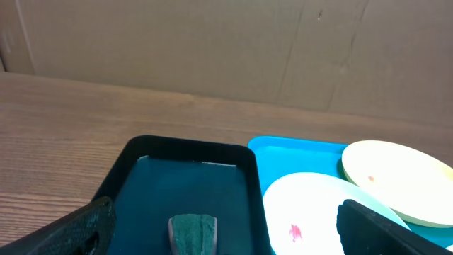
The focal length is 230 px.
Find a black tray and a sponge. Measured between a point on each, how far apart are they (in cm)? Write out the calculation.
Black tray: pixel (173, 177), depth ≈ 33.2 cm
Sponge: pixel (192, 227), depth ≈ 23.7 cm
Difference across the image ≈ 5.2 cm
Depth difference = 33.2 − 23.7 = 9.5 cm
Distance = √(difference across the image² + depth difference²) = √(5.2² + 9.5²) = 10.8 cm
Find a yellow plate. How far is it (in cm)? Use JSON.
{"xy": [398, 173], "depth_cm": 40.4}
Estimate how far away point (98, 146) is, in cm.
37.3
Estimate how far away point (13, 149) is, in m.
0.343
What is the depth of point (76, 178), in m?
0.310
